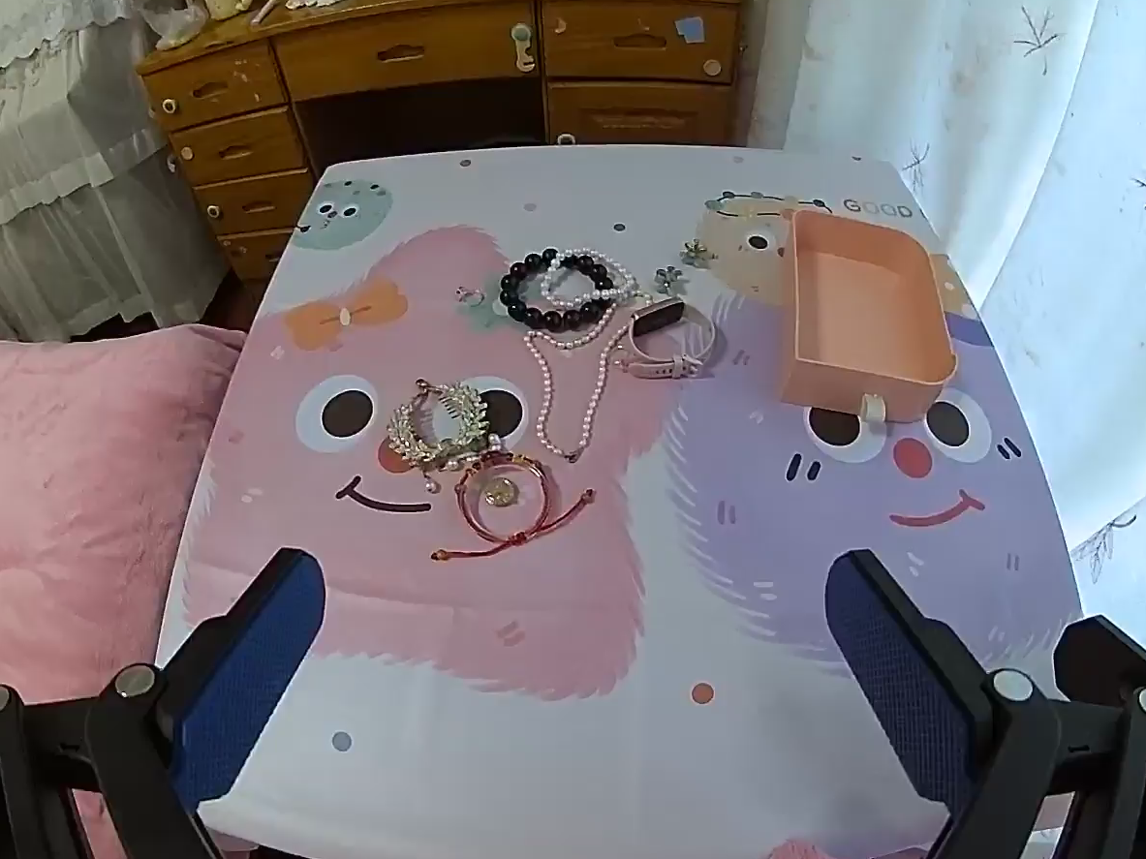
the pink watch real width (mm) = 64
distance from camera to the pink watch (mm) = 449
